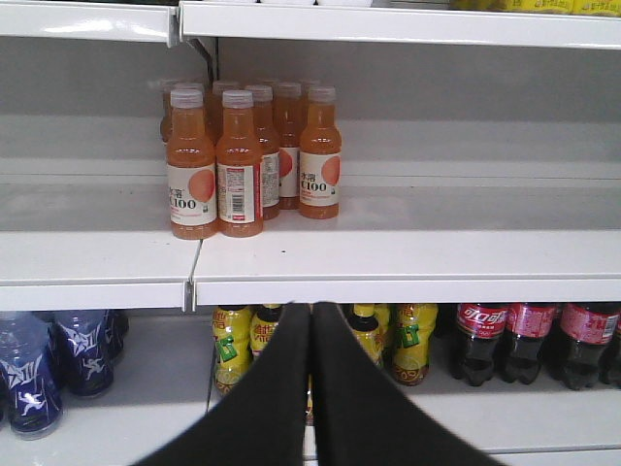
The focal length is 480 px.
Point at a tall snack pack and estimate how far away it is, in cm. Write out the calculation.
Location: (414, 324)
Endpoints: (394, 342), (428, 345)
Span in pixels = √((428 − 394)² + (345 − 342)²) = 34 px
Actual span ≈ 5.7 cm
Depth = focal length × actual span ÷ span in pixels = 480 × 5.7 ÷ 34 = 80.5 cm
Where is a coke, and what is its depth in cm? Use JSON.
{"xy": [481, 320], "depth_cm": 78.2}
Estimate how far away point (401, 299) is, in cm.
59.0
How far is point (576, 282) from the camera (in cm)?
60.7
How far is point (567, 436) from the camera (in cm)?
74.7
